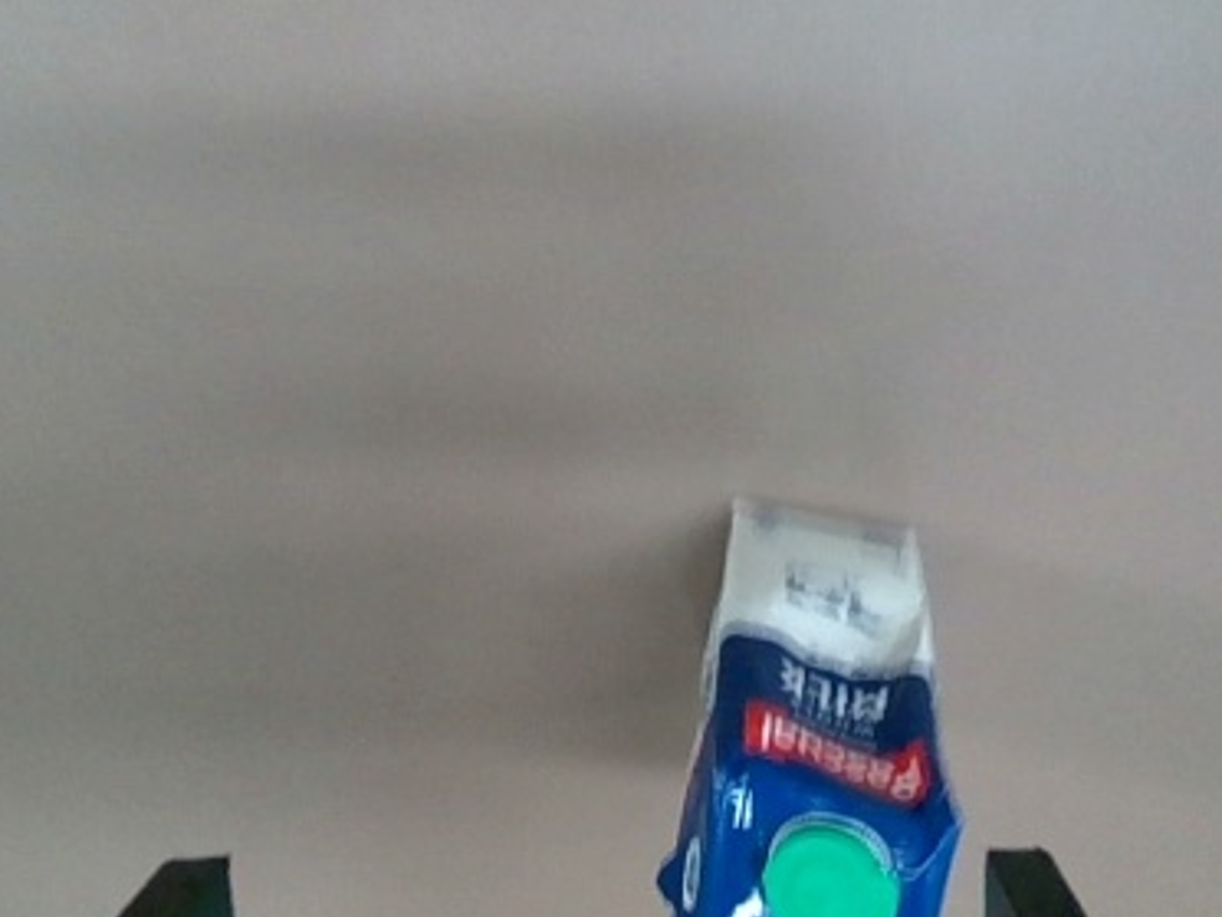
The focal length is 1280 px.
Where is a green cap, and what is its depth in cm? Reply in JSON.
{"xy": [829, 882], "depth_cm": 34.2}
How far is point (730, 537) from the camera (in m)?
0.498
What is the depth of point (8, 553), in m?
0.548
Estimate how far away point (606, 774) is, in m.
0.558
